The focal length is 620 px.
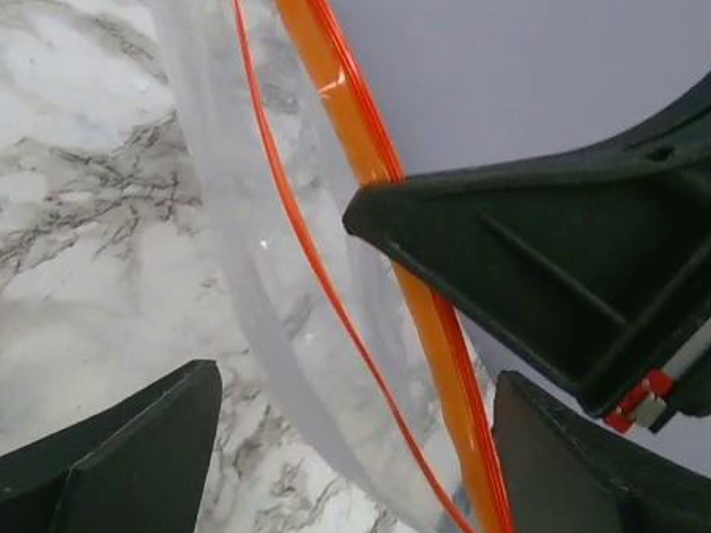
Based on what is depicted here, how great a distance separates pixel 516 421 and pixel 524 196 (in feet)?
0.208

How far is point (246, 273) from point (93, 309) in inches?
4.45

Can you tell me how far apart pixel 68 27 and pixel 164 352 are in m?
0.204

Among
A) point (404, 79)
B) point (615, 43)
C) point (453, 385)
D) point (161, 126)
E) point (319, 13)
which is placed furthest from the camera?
point (404, 79)

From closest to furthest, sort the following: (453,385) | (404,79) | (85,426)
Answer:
(85,426), (453,385), (404,79)

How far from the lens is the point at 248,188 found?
0.451 meters

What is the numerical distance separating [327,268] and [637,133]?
0.331 m

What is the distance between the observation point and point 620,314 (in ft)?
0.526

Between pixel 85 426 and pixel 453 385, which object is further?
pixel 453 385

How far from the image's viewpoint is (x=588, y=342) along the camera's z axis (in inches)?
6.56

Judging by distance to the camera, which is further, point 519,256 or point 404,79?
point 404,79

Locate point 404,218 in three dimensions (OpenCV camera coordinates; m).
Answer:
(0.013, -0.013, 0.167)

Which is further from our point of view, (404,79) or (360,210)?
(404,79)

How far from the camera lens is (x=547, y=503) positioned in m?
0.104

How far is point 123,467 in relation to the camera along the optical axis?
97 mm

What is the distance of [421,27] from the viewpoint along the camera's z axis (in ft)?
1.832

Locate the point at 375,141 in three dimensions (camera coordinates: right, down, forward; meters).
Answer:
(0.006, -0.033, 0.167)

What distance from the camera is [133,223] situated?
1.217 feet

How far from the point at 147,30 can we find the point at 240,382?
24.5cm

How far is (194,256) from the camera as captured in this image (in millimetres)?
396

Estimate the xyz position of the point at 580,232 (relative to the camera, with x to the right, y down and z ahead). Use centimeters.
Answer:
(6.1, -0.9, 16.4)

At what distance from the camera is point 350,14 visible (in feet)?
1.900

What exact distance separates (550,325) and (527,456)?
0.060 meters
